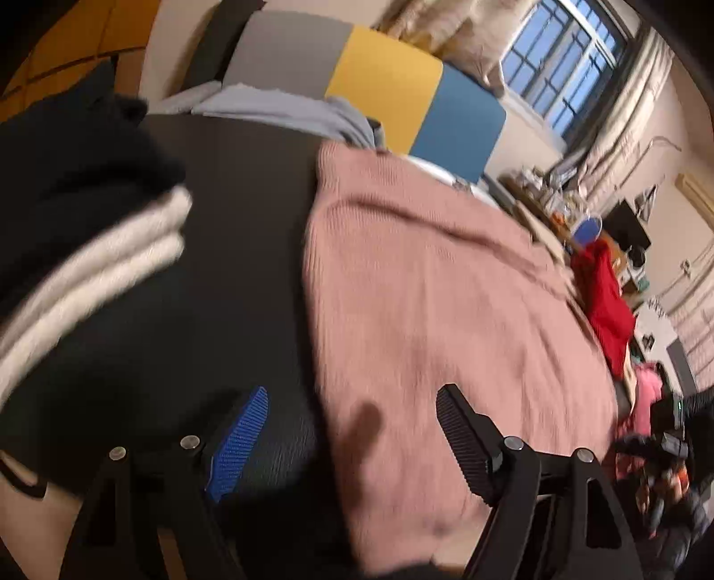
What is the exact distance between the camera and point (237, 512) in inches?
3.72

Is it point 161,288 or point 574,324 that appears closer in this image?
point 161,288

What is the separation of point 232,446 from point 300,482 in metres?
0.056

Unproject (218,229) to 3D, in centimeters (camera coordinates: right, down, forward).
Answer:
(-11.1, -6.9, 20.5)

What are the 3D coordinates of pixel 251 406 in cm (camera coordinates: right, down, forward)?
(-3.9, 3.7, 9.8)

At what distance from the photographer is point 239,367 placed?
0.140 m

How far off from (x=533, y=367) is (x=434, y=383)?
0.139m

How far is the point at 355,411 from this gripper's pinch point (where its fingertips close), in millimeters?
23

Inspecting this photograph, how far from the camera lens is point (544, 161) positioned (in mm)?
1234

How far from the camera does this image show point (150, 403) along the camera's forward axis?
4.19 inches

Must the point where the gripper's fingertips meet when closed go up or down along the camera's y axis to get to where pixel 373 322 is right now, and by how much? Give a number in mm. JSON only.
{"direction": "up", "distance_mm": 27}

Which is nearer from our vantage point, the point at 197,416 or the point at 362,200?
the point at 197,416

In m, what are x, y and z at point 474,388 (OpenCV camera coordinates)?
(0.089, 0.056, 0.180)

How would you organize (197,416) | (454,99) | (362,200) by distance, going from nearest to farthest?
(197,416)
(362,200)
(454,99)

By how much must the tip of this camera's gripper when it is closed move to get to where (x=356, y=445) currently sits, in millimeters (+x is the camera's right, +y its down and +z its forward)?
(3, 35, 1)

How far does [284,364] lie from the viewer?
15.2 centimetres

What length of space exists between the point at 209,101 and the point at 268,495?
2.888 feet

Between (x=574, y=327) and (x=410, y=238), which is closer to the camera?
(x=410, y=238)

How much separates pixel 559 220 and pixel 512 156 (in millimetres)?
459

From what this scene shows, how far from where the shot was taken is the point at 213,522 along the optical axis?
0.145 ft

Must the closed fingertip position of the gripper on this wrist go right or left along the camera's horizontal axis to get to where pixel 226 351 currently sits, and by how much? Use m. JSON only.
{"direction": "left", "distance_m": 0.070}

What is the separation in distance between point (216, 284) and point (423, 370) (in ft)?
0.490

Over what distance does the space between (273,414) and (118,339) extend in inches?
4.01

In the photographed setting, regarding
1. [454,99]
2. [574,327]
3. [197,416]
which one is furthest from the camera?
[454,99]

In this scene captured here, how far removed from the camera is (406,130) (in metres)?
0.873

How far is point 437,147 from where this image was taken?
0.932 m

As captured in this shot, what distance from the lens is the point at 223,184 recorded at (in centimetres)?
24.9
